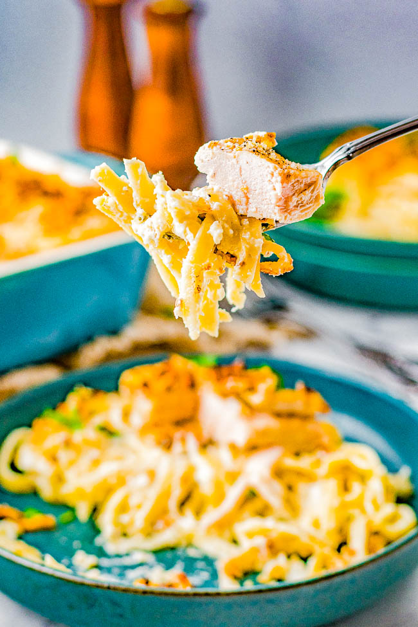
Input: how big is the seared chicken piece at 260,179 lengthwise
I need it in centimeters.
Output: Roughly 4.8 cm
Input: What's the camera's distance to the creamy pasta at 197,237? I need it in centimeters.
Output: Roughly 40.8 cm
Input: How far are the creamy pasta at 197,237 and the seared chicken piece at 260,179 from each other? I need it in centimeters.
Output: Roughly 3.1 cm
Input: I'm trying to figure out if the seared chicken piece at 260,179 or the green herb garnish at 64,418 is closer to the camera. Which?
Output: The seared chicken piece
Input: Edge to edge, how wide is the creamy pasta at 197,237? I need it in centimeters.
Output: Roughly 6.8 cm
